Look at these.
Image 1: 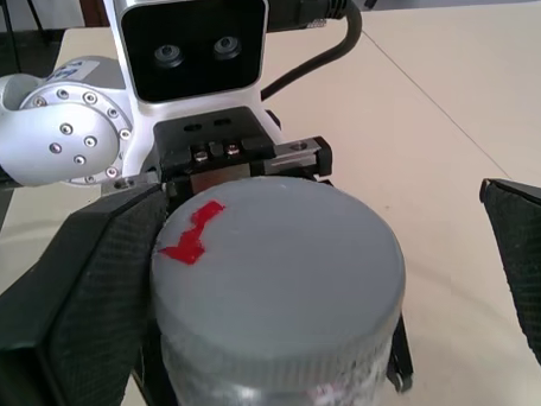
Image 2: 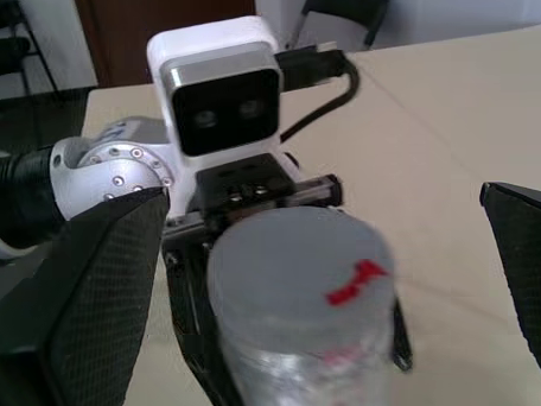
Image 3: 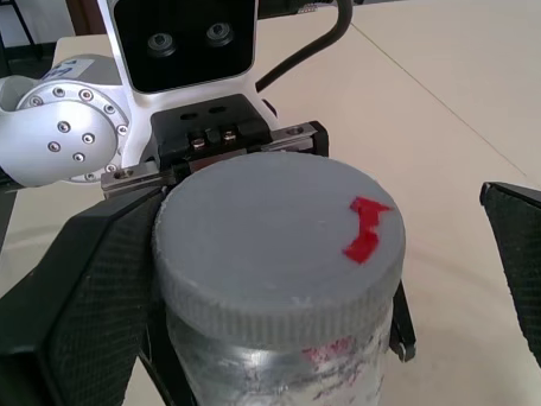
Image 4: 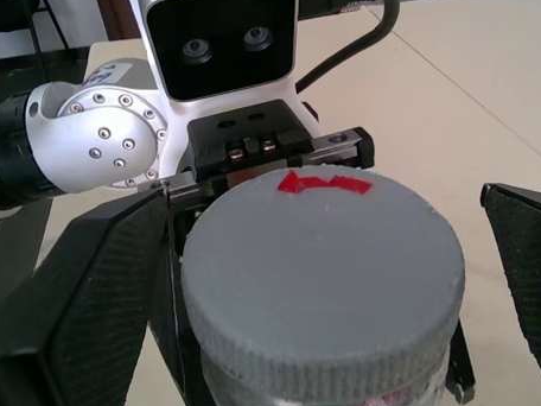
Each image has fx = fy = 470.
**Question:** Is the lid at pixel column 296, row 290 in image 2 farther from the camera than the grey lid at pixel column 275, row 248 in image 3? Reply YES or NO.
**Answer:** YES

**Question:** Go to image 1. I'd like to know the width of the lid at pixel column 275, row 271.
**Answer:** Approximately 44 mm

